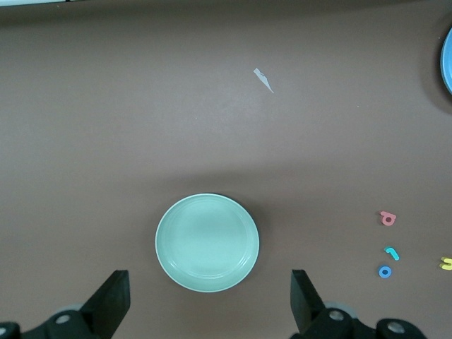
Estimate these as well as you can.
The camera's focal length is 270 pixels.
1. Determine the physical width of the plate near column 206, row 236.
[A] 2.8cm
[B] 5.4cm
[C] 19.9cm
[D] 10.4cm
[C]
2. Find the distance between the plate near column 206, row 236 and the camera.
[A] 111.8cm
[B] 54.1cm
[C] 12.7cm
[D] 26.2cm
[B]
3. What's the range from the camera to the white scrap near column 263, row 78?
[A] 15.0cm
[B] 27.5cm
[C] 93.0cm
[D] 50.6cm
[D]
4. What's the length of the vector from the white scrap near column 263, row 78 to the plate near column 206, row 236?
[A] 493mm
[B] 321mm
[B]
